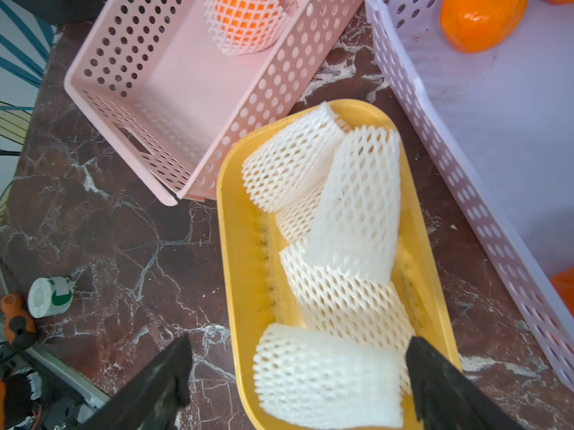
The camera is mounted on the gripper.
For my depth test, please say which of point (78,309) and point (293,219) is the farther object.
point (78,309)
how far away is the white tape roll located at (49,295) from the camera in this shot
(in cm) Number only.
36.6
How far back is point (118,379) relative to point (301,182), as seen by the camera in cm? Number only.
12.8
Measure how far the white tape roll located at (49,295) and point (301,182) are from each other. (in cm) Number only.
41.3
In this picture, how far from the camera is point (568,385) in cm? Number only.
16.3
What's the distance to point (476,72) from the camera position in cm? Number only.
21.5
Depth estimate for point (385,258), please. (in cm) Number only.
15.8
